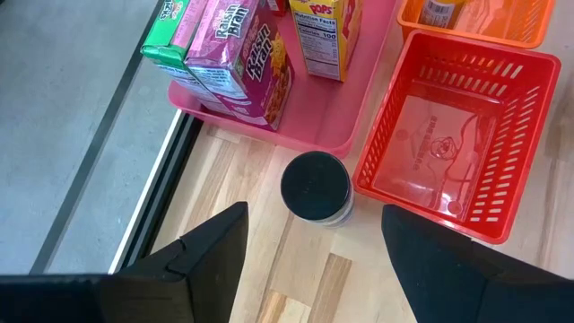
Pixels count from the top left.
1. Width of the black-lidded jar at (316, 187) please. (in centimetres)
Approx. 4.5 centimeters.
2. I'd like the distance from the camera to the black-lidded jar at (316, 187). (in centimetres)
Approx. 18.2 centimeters.
